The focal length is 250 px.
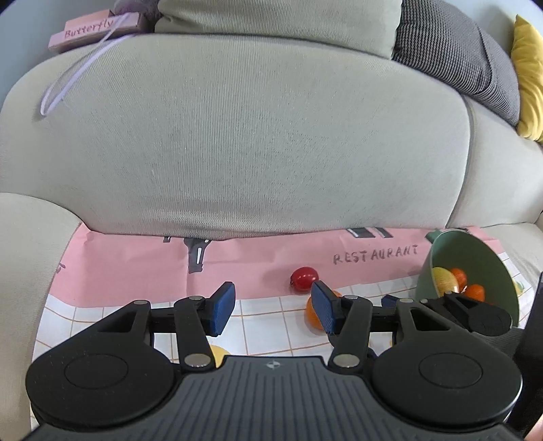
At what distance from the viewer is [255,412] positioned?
0.144 feet

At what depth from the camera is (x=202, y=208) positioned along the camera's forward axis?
1.174 ft

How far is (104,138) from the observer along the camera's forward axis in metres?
0.280

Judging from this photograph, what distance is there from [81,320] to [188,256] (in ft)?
0.583

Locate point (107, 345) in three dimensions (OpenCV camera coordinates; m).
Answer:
(-0.050, 0.036, 0.058)

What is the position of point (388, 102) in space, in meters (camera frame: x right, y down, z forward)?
(0.183, -0.199, 0.342)

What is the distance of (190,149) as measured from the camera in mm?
314

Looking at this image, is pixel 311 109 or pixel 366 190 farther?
pixel 366 190

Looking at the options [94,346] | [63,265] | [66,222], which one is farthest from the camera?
[66,222]

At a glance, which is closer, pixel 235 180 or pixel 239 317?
pixel 239 317

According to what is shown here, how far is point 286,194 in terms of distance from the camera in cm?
37.1

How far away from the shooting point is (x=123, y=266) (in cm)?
30.5

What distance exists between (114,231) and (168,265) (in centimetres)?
13.7

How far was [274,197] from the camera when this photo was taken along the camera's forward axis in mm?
370

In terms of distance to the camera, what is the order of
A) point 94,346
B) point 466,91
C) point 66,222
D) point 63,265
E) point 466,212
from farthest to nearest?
point 466,212 → point 466,91 → point 66,222 → point 63,265 → point 94,346

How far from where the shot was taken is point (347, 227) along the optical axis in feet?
1.387

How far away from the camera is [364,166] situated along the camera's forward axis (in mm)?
374

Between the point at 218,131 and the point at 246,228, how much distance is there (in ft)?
0.496

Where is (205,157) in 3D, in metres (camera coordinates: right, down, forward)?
(-0.093, -0.093, 0.323)

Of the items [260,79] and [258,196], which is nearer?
[260,79]

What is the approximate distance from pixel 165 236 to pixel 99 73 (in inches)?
10.89

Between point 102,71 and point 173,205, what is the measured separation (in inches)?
9.29

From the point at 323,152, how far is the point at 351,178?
0.065 metres
